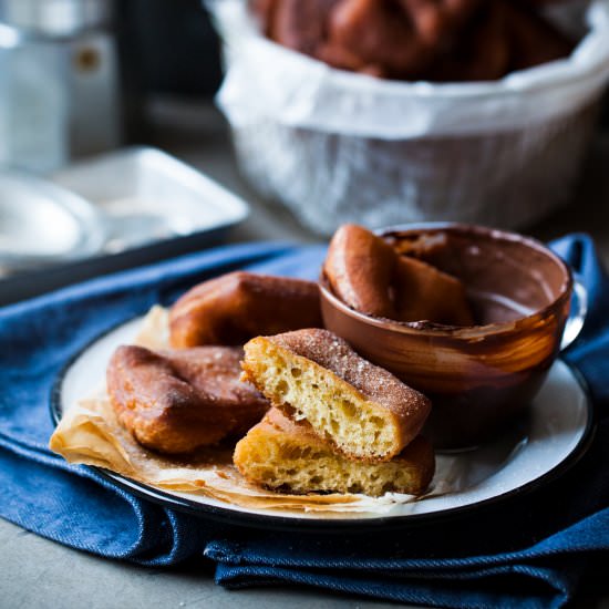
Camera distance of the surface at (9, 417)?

71.8 cm

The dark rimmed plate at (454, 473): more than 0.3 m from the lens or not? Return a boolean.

true

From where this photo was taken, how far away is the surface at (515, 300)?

73.1 cm

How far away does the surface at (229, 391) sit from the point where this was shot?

67.2 cm

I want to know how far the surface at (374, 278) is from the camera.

68.0 cm

